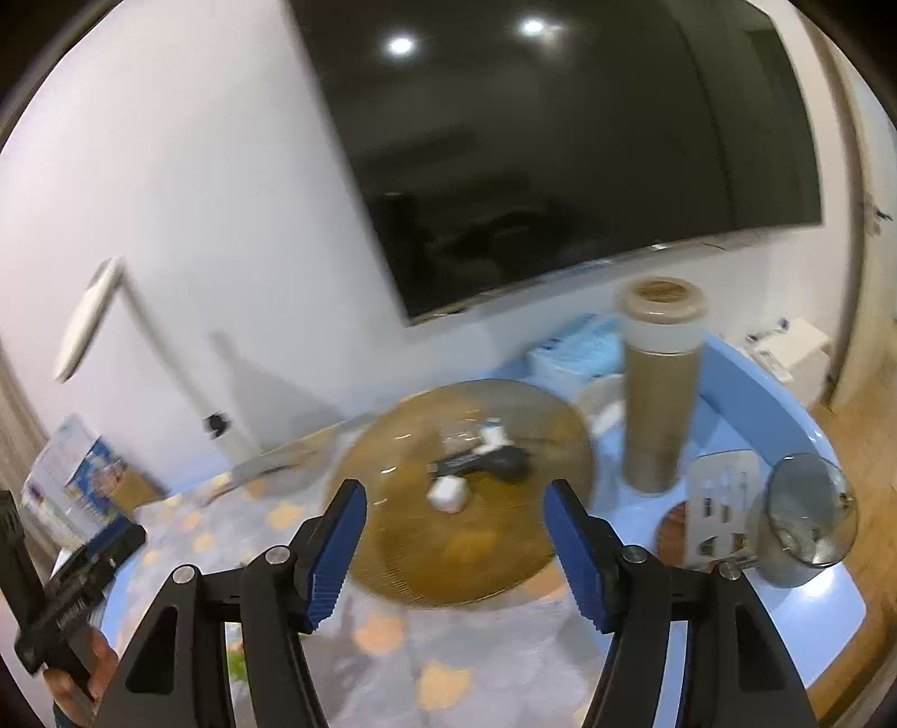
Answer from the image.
xyz of the small white cube charger relative to the camera, in metres, axes x right, y down, z forward. (-0.004, 0.106, 0.357)
Camera-frame coordinates of the flat black rectangular bar (x right, y down, z forward), in metres? (0.005, 0.079, 0.389)
where is the tall tan lidded canister relative to the camera? answer as x, y, z in metres, using x right, y down, z forward. (0.153, -0.007, 0.223)
